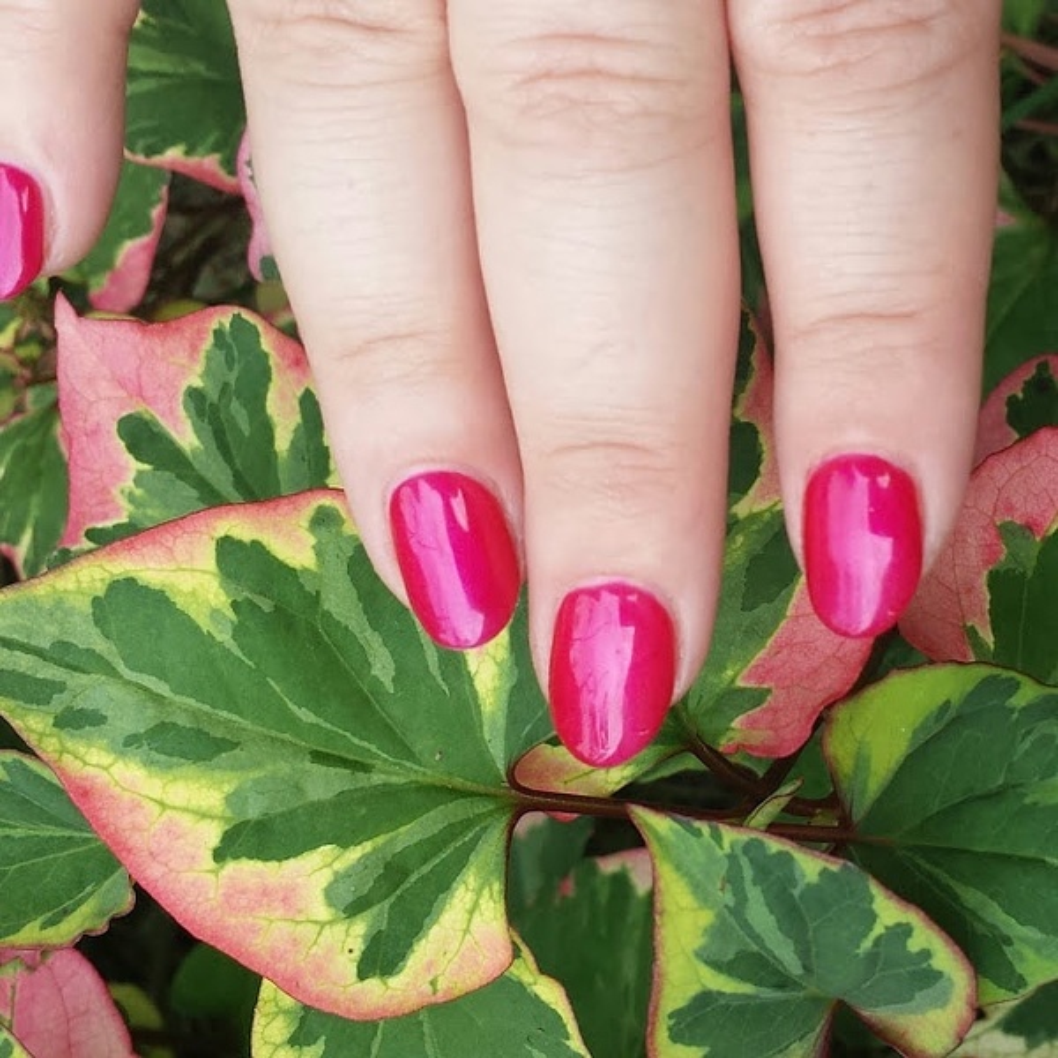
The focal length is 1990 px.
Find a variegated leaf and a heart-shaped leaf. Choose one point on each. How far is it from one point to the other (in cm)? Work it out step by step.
Variegated leaf: at (766, 605), depth ~ 15.3 cm
Heart-shaped leaf: at (434, 1027), depth ~ 15.4 cm
Difference in the image plane ~ 4.2 cm
Depth difference = 15.4 - 15.3 = 0.1 cm
Distance = sqrt(difference in the image plane**2 + depth difference**2) = sqrt(4.2**2 + 0.1**2) = 4.2 cm
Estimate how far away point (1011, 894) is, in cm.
14.0
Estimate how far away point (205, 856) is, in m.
0.143
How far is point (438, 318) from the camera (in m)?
0.148
